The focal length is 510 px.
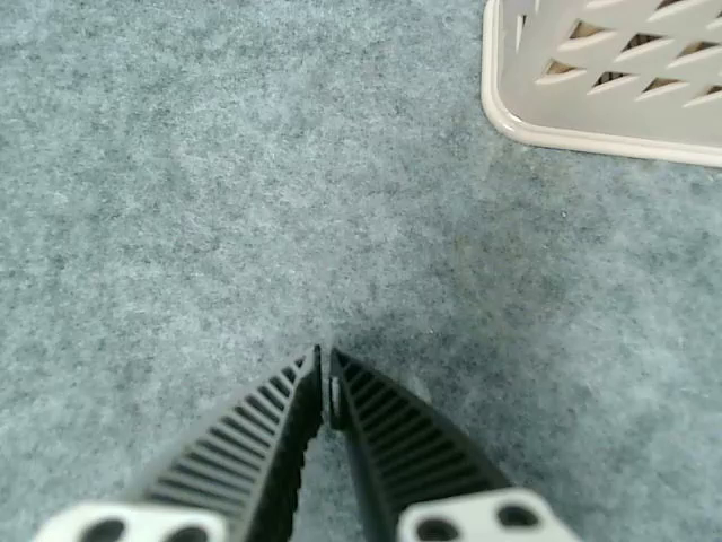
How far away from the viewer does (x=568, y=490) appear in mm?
149

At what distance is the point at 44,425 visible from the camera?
146 millimetres

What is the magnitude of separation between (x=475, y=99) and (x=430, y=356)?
8.6 cm

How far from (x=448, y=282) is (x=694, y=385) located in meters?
0.081

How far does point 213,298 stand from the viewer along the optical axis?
0.494 feet

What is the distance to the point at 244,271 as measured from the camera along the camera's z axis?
153 mm

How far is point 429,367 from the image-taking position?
0.152 m

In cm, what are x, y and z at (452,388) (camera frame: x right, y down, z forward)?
(3.0, 3.7, 15.1)

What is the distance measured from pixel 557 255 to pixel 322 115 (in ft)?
0.286

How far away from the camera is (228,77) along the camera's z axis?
0.166 m

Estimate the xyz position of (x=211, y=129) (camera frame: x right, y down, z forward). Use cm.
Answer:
(-4.3, -4.2, 16.1)

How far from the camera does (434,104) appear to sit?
171mm

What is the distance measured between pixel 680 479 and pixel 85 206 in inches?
7.58

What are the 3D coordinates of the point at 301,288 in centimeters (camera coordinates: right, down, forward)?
(-1.5, 0.7, 15.4)

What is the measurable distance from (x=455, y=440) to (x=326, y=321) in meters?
0.062

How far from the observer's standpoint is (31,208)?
0.149 meters

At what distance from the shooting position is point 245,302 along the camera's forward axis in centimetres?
15.1

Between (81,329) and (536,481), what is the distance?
0.137m
